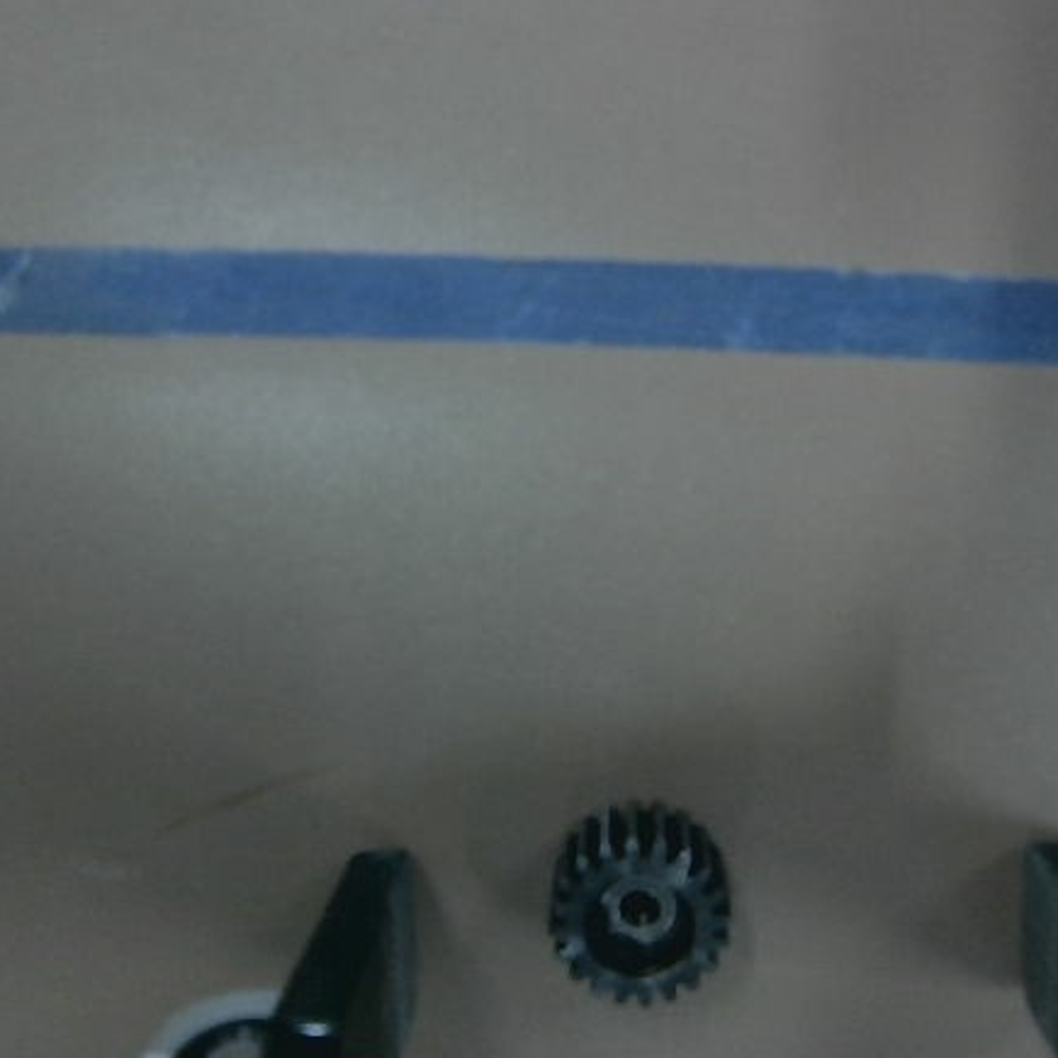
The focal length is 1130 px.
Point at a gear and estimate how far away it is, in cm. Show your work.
Position in the image: (643, 901)
Opposite edges: (639, 806), (639, 1000)
Span in the image = 1000 - 806 = 194 px
Physical span ≈ 2.4 cm
Distance from the camera = focal length · physical span / span in the image = 1130 · 2.4 / 194 = 14.0 cm
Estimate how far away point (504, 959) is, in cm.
14.7
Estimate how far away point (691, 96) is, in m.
0.129
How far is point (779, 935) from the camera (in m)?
0.146
